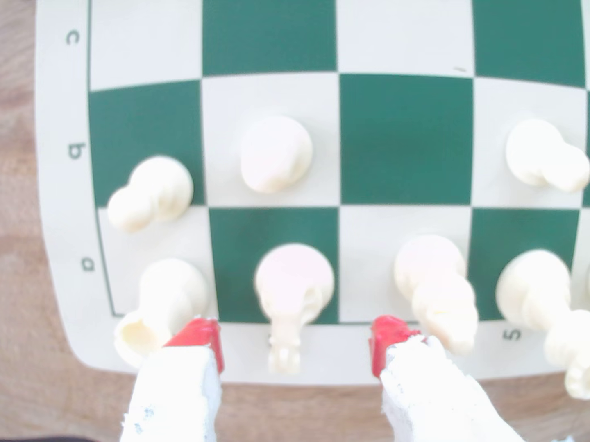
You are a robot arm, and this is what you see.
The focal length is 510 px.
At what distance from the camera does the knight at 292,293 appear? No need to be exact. 5 inches
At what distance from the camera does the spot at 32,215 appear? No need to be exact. 6 inches
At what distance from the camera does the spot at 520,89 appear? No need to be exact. 5 inches
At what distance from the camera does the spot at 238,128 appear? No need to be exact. 5 inches
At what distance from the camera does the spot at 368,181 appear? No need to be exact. 5 inches
